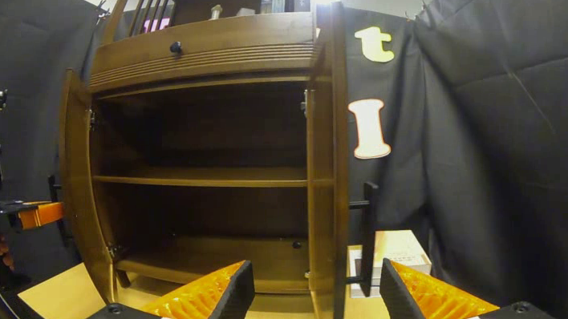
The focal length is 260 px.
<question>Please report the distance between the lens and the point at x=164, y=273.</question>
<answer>About 52.4 cm.</answer>
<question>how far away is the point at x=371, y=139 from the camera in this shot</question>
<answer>About 117.0 cm.</answer>
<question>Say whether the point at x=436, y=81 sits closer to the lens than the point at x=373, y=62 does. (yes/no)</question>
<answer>Yes.</answer>
